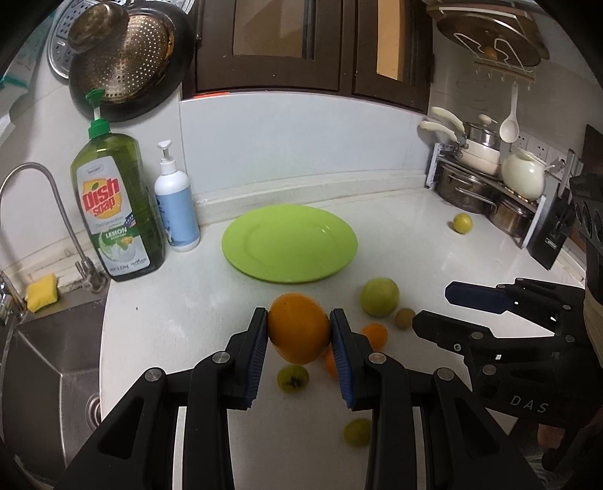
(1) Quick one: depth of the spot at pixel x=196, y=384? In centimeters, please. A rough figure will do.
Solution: 6 cm, roughly.
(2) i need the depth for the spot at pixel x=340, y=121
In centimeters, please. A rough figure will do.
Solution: Close to 45 cm.
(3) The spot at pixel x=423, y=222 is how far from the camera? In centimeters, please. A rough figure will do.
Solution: I'd say 49 cm.
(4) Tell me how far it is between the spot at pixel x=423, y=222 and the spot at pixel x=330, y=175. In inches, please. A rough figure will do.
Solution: It comes to 10 in.
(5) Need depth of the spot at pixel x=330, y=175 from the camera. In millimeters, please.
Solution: I'd estimate 530 mm.
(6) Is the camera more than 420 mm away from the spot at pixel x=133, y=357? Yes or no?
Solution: no
